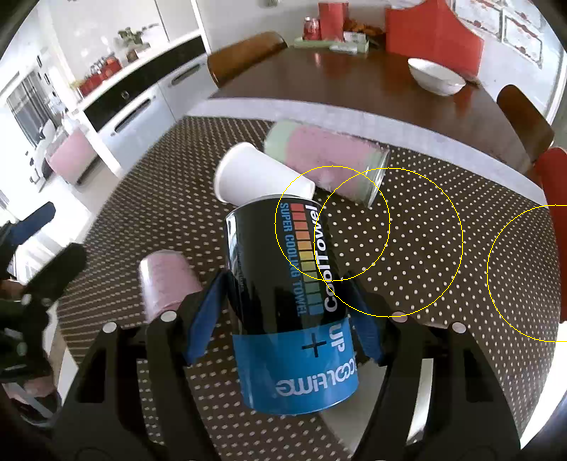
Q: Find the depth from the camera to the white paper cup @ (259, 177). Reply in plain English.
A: Somewhere near 20.7 cm.
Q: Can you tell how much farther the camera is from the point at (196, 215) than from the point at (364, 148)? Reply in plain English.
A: By about 6.7 cm.
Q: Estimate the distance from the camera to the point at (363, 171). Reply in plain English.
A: I'd say 19.6 cm.
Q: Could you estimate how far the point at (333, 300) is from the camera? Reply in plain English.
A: 9.6 cm from the camera.
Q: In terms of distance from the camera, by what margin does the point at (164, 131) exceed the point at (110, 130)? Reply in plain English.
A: The point at (164, 131) sits 32.4 cm further back.
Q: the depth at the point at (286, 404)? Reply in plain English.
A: 6.9 cm.
